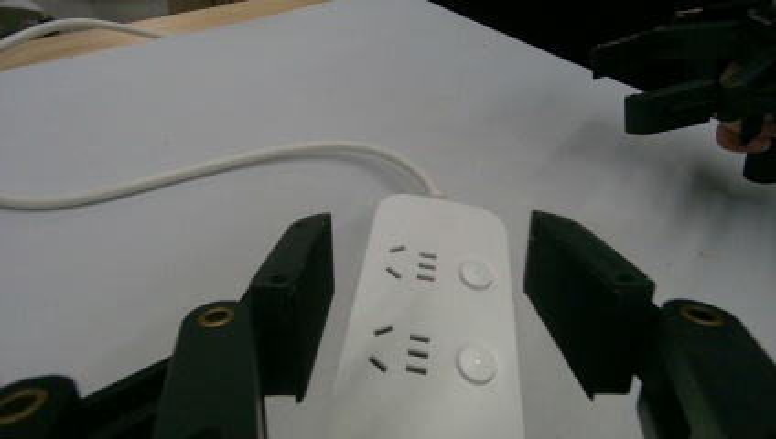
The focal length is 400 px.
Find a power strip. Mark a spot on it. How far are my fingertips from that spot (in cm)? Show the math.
Where the fingertips would meet: at (422, 246), depth ≈ 11.4 cm
Power strip: at (427, 385), depth ≈ 14.1 cm
Forward = object depth − fingertip depth = 14.1 − 11.4 = 2.7 cm
Right of the fingertips ≈ 0.4 cm
Down from the fingertips ≈ 5.2 cm
Total distance = √(forward² + right² + down²) = √(2.7² + 0.4² + 5.2²) = 5.9 cm
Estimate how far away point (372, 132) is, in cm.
29.6
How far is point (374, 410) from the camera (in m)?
0.133
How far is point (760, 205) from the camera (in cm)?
29.6
